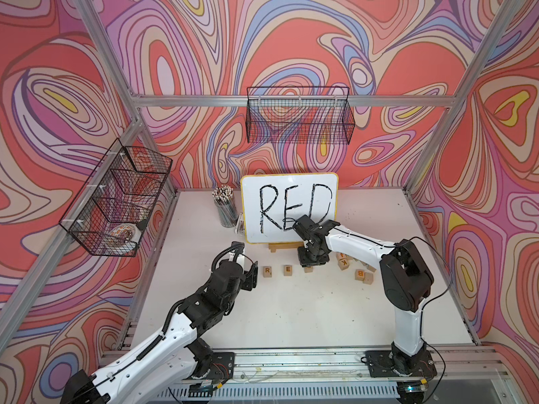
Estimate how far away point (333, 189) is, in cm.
89.0
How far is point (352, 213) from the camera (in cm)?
113.0
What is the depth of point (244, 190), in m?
0.879
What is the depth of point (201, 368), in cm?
64.6
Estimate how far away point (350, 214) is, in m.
1.126
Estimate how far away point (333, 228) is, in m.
0.676
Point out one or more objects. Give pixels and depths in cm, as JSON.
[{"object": "wooden block letter R", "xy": [267, 271], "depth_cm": 91.8}, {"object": "aluminium base rail", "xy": [214, 375], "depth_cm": 72.9}, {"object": "cup of pencils", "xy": [223, 196], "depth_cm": 94.7}]
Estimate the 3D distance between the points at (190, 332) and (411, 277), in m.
0.481
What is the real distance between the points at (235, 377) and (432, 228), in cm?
97.5
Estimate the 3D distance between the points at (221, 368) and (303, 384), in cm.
24.5
